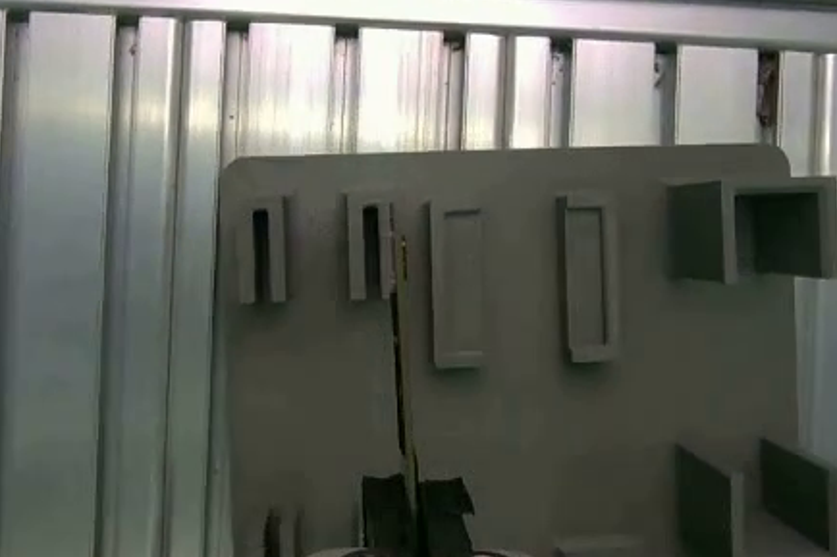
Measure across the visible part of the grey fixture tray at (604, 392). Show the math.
True span ≈ 20.5 cm
Edges: (229, 373), (794, 363)
Span in pixels = √((794 − 229)² + (373 − 363)²) = 565 px
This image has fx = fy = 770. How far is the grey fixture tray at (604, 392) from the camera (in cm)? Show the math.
Depth = focal length × true span / span in pixels = 770 × 20.5 / 565 = 27.9 cm
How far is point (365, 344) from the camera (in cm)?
27.1
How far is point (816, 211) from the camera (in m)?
0.242
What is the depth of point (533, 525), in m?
0.273
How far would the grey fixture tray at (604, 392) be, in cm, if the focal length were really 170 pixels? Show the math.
Depth = focal length × true span / span in pixels = 170 × 20.5 / 565 = 6.2 cm
